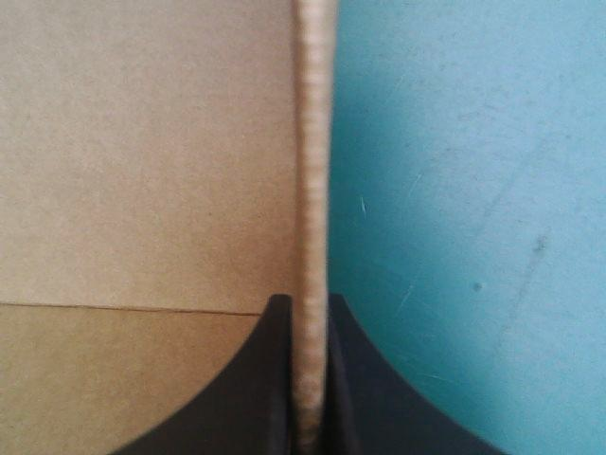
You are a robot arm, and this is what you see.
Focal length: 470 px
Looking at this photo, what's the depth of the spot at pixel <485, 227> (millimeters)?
It's 254 millimeters away.
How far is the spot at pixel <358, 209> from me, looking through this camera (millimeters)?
Roughly 270 millimeters from the viewpoint.
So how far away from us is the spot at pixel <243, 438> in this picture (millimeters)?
That's 62 millimeters.
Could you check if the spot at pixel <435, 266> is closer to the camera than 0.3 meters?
yes
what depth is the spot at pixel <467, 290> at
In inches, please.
Roughly 10.0 inches from the viewpoint.
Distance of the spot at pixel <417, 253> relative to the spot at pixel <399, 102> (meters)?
~0.086 meters
